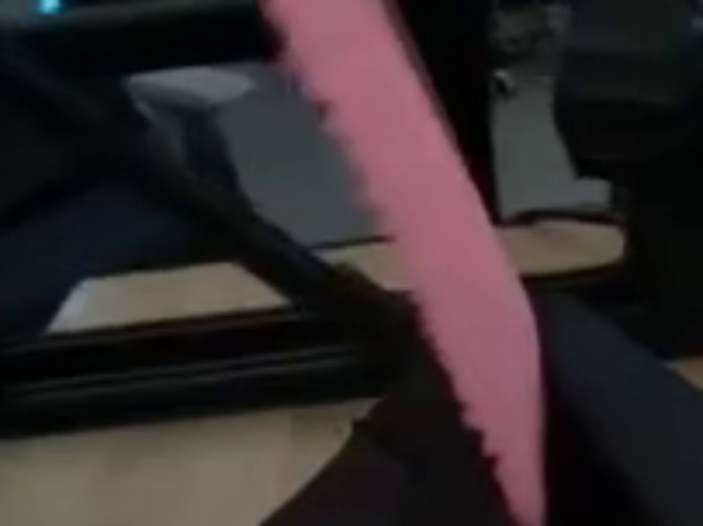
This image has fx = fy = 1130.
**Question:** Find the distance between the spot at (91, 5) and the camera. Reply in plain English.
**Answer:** The distance from the camera to the spot at (91, 5) is 36 inches.

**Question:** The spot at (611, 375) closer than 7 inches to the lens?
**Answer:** yes

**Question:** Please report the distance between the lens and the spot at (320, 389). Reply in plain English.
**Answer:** The spot at (320, 389) is at a depth of 22 inches.

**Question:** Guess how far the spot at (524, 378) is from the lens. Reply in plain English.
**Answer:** From the lens, the spot at (524, 378) is about 3 inches away.

